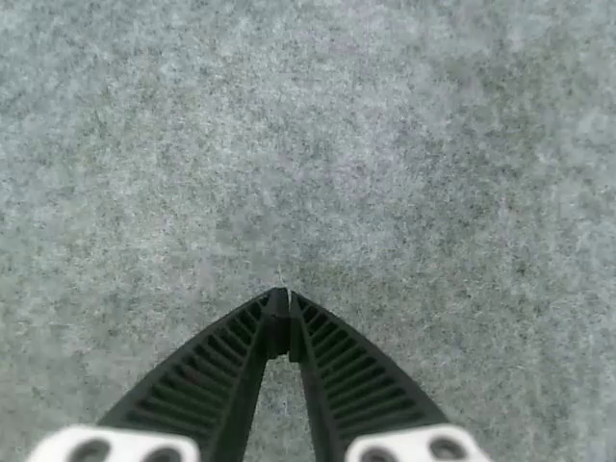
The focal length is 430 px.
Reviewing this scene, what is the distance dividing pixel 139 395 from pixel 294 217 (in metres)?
0.08

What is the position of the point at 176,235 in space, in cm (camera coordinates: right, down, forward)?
(-4.9, 0.1, 15.0)

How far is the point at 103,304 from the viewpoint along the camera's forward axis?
14.8 centimetres

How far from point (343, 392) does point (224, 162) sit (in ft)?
0.31

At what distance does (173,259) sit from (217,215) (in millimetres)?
21

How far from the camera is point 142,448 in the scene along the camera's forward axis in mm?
65

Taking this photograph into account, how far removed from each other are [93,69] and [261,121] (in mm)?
63

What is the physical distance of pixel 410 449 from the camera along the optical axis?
0.214 feet

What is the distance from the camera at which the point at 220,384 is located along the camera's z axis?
8.7 centimetres

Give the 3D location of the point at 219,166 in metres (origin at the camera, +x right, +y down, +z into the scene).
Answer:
(-0.034, -0.023, 0.153)

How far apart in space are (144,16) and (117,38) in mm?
12

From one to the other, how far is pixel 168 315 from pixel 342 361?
77 mm

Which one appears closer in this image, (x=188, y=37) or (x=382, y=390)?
(x=382, y=390)

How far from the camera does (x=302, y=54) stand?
0.516 ft

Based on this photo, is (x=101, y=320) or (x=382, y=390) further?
(x=101, y=320)

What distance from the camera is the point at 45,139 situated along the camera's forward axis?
154 mm

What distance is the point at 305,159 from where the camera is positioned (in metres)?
0.15

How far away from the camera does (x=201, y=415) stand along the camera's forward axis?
0.08 metres

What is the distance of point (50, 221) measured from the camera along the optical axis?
5.93 inches

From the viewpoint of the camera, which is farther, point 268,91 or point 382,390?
point 268,91

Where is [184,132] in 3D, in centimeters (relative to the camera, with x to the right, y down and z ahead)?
(-4.7, -3.5, 15.4)
